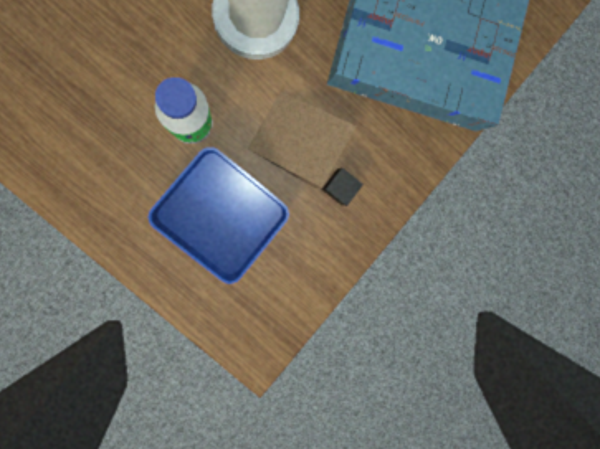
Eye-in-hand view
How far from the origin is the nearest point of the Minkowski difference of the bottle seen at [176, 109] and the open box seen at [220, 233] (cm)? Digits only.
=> 1.3
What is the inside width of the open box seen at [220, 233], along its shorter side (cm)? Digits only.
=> 9.0
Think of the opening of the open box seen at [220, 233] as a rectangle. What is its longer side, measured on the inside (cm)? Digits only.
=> 10.2
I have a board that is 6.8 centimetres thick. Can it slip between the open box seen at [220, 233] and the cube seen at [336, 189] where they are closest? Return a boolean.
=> false
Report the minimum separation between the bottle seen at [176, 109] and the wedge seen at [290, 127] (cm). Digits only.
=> 4.2
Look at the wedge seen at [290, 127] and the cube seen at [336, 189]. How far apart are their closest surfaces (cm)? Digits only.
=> 0.7
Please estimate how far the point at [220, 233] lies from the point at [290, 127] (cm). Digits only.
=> 13.2
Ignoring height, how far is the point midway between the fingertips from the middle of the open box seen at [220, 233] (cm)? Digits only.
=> 3.3
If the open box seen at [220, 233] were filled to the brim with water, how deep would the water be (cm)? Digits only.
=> 4.1
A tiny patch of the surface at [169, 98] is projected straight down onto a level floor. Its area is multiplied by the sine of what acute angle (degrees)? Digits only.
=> 90
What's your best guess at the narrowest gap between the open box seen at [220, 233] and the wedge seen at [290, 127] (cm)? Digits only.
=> 2.3
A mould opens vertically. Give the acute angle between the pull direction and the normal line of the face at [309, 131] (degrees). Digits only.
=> 26
